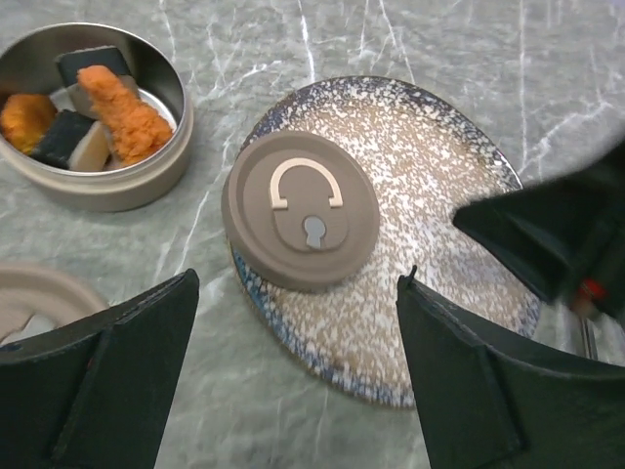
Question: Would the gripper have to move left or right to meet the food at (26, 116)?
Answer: Left

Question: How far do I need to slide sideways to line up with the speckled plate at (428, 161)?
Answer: 11.0 cm to the right

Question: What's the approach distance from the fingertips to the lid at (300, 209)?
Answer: Around 10.2 cm

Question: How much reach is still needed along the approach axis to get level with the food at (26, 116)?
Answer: Around 10.5 cm

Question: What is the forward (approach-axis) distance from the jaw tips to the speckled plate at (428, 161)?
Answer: Around 19.3 cm

